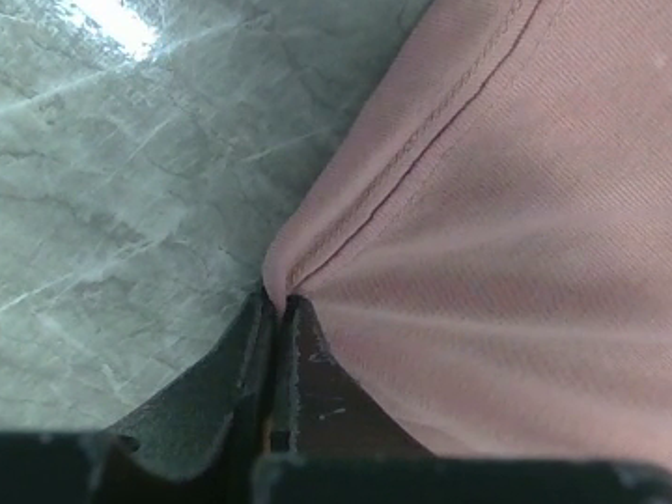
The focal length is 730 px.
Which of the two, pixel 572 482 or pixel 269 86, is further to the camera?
pixel 269 86

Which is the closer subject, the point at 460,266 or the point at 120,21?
the point at 120,21

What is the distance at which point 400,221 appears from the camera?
14.0cm

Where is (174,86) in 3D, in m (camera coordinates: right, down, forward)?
(-0.028, -0.029, 0.126)

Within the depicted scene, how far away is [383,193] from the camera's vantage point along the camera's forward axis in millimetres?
134

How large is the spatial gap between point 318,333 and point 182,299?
0.041 m

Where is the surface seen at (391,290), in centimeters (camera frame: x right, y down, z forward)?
(1.1, 0.8, 14.8)

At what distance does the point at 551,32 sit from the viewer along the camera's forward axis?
12.4 cm

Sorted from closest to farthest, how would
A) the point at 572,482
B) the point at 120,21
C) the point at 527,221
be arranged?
the point at 572,482, the point at 120,21, the point at 527,221

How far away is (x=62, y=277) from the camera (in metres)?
0.146

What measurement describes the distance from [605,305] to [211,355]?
3.52 inches

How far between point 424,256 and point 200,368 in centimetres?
5.8

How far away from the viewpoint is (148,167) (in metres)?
0.134

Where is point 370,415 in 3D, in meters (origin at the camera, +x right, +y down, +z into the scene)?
(0.004, 0.019, 0.088)

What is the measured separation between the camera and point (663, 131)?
0.136m

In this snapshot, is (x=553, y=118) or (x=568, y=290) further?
(x=568, y=290)

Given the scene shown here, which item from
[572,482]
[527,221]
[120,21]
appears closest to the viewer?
[572,482]

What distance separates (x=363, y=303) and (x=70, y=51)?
0.073m

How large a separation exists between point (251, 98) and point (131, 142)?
0.024 meters

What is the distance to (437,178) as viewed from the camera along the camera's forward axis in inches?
5.36

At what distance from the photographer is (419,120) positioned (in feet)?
0.417

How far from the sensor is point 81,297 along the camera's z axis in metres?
0.148

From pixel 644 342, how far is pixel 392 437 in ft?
0.332
